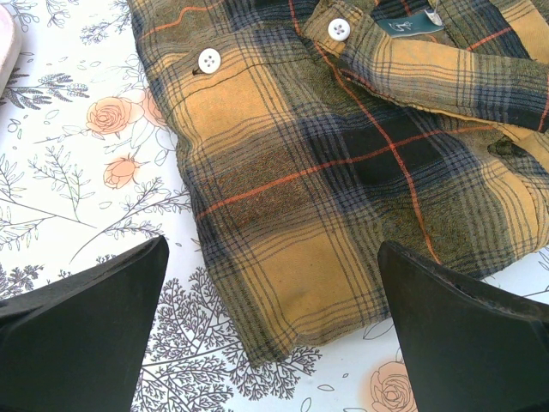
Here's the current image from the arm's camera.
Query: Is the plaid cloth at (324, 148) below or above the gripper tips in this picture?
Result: Above
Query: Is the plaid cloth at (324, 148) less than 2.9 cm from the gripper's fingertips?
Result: No
